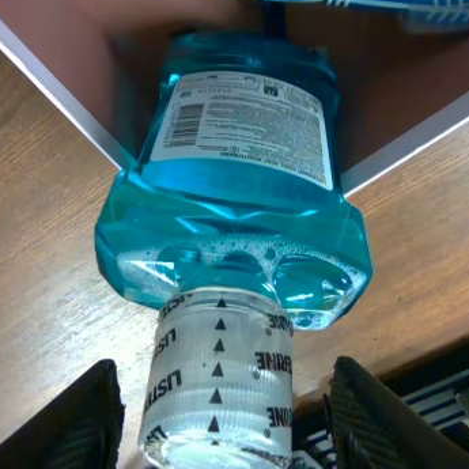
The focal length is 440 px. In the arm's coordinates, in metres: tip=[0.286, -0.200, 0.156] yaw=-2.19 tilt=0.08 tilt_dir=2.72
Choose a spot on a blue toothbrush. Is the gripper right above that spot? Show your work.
Blue toothbrush: at (443, 6)
Going straight down, the gripper lands at: (224, 130)
Error right in the picture: about 0.083 m
Error up in the picture: about 0.065 m
Picture right, in the arm's axes = (cos(yaw), sin(yaw)) = (cos(-2.19), sin(-2.19)) = (-0.580, -0.814)
Picture up, in the arm's axes = (-sin(yaw), cos(yaw)) = (0.814, -0.580)
Move = error right * picture right + error up * picture up = 0.083 * (-0.580, -0.814) + 0.065 * (0.814, -0.580) = (0.005, -0.105) m
Target = tip + move = (0.286, -0.200) + (0.005, -0.105) = (0.291, -0.305) m
Length of the move = sqrt(0.005^2 + (-0.105)^2) = 0.105 m
Lined up (within 0.02 m)? 0.105 >= 0.02, so no
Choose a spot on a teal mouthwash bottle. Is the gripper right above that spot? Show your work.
Teal mouthwash bottle: at (233, 238)
Going straight down, the gripper lands at: (224, 130)
Error right in the picture: about 0.002 m
Error up in the picture: about 0.015 m, after correcting for the viewing angle (in raw pixels, the point is below the landing spot)
Picture right, in the arm's axes = (cos(yaw), sin(yaw)) = (cos(-2.19), sin(-2.19)) = (-0.580, -0.814)
Picture up, in the arm's axes = (-sin(yaw), cos(yaw)) = (0.814, -0.580)
Move = error right * picture right + error up * picture up = 0.002 * (-0.580, -0.814) + 0.015 * (0.814, -0.580) = (0.011, -0.010) m
Target = tip + move = (0.286, -0.200) + (0.011, -0.010) = (0.297, -0.210) m
Length of the move = sqrt(0.011^2 + (-0.010)^2) = 0.015 m
Lined up (within 0.02 m)? 0.015 < 0.02, so yes
